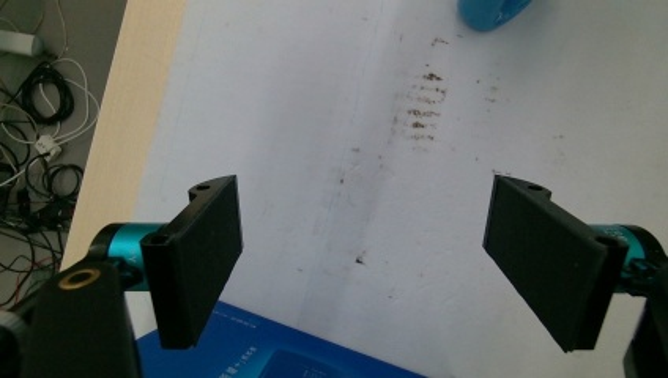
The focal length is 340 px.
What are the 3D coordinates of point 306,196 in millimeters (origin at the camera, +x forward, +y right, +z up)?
(330, -27, -7)

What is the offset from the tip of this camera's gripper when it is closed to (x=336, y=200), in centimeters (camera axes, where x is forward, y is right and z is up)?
(21.1, -0.8, -0.4)

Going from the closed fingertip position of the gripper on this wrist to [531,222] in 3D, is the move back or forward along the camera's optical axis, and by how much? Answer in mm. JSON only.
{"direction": "back", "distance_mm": 29}

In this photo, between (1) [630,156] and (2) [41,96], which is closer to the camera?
(1) [630,156]

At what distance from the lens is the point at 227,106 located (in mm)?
346

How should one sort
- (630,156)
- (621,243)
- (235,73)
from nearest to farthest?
(621,243), (630,156), (235,73)

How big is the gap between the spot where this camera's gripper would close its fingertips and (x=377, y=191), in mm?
207

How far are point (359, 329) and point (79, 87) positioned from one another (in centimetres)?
131.4

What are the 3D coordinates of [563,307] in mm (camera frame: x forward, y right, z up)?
(74, 50, -26)

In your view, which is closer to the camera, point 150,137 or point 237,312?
point 237,312

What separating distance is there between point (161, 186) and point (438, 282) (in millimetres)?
293

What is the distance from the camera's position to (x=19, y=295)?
3.903 feet

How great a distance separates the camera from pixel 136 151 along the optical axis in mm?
387

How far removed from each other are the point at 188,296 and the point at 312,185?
10.08 inches

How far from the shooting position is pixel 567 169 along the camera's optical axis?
0.289m

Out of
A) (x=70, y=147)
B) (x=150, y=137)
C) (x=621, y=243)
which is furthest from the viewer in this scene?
(x=70, y=147)

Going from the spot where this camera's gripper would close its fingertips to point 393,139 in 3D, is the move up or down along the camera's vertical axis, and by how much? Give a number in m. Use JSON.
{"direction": "up", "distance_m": 0.053}

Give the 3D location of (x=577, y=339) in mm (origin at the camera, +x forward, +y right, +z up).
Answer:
(70, 50, -31)

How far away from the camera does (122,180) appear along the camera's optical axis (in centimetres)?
38.9

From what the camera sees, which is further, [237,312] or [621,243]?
[237,312]

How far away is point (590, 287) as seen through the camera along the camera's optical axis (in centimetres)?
6.6

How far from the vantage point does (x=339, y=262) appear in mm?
323

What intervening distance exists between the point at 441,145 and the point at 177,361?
10.61 inches

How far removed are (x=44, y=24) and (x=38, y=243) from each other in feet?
2.496

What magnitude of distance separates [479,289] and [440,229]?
0.062m

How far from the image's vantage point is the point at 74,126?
1.157 m

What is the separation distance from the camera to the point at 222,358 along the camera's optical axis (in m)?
0.249
